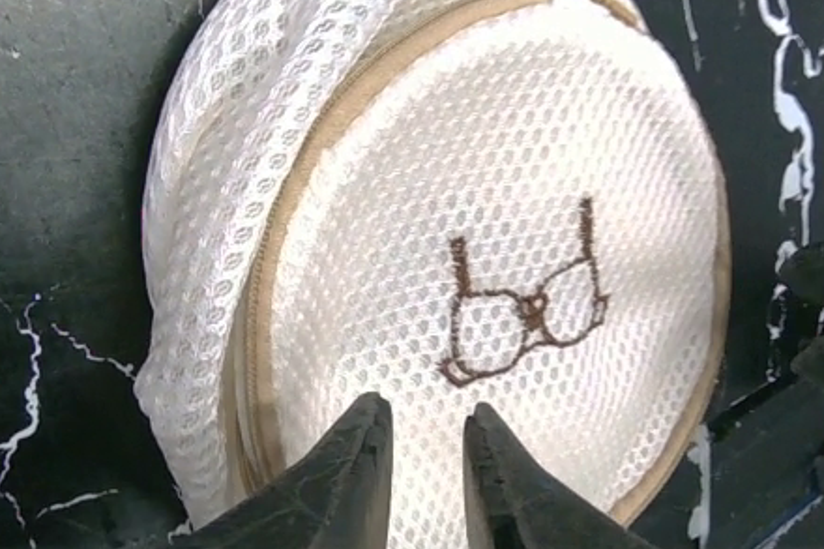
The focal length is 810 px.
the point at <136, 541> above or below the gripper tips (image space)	below
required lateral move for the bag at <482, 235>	right
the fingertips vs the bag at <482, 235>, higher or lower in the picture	lower
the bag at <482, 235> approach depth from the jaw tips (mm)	56
